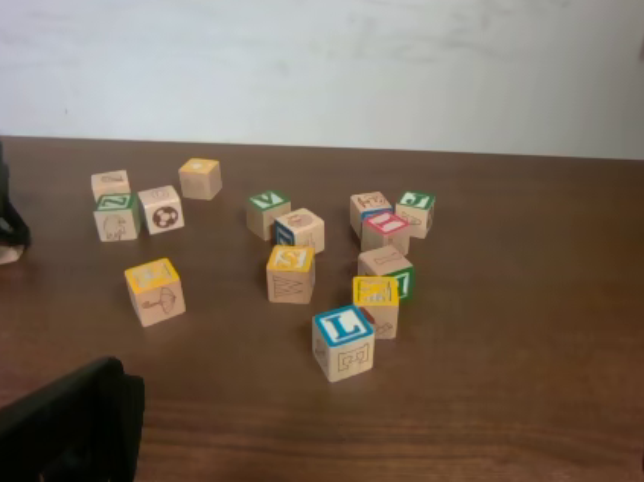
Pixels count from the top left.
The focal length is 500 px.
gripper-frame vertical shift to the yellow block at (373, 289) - Down by 0.121 m.
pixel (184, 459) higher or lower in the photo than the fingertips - Lower.
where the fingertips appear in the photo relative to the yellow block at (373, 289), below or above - Below.
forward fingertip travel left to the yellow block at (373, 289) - 0.212 m.
